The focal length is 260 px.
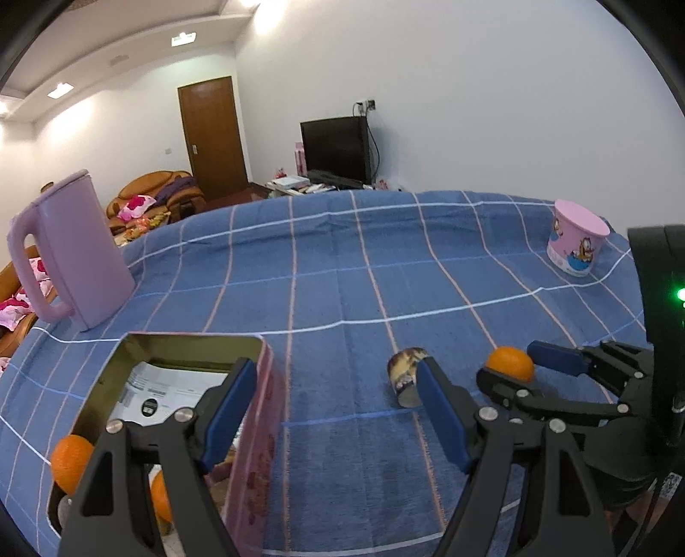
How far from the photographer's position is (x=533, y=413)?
0.091 meters

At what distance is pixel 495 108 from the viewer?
2.376 feet

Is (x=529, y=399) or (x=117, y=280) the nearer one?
(x=529, y=399)

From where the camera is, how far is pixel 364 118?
126.9 centimetres

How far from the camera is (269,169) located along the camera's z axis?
10.284ft

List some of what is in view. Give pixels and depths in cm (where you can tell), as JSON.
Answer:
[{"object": "lilac jug", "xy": [81, 253]}, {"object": "open tin", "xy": [265, 355], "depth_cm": 15.6}]

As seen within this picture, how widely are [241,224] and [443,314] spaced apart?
0.286 meters

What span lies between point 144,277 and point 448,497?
469 millimetres

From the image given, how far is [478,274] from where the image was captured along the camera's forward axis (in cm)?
27.9

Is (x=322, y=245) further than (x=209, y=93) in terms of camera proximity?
No

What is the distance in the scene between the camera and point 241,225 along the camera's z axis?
1.134 ft

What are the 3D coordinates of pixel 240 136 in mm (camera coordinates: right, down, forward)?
(-1529, -2542, 3490)

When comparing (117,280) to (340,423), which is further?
(117,280)

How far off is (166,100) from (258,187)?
86.04 inches

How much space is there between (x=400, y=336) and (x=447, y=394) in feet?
0.445

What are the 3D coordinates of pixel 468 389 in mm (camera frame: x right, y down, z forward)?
(99, 71, 167)

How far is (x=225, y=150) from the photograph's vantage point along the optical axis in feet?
11.375

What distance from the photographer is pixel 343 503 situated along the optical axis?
11.5 cm
